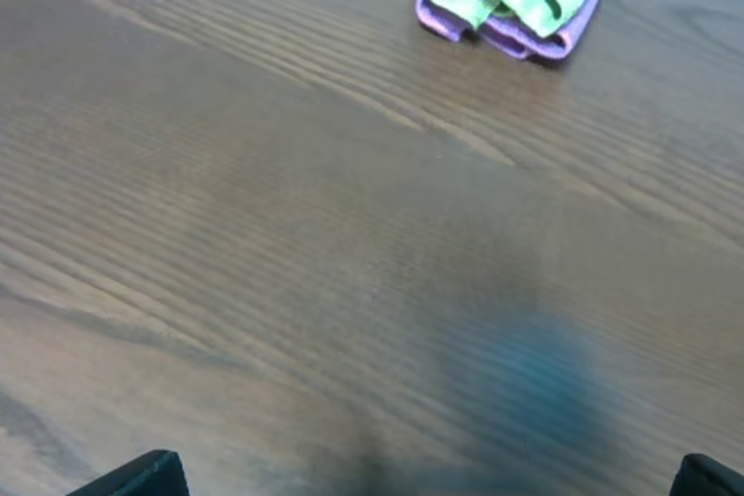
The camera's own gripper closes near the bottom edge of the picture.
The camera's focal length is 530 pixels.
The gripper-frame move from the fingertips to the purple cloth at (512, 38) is 0.063 metres to the right, 0.071 metres up and 0.349 metres forward.
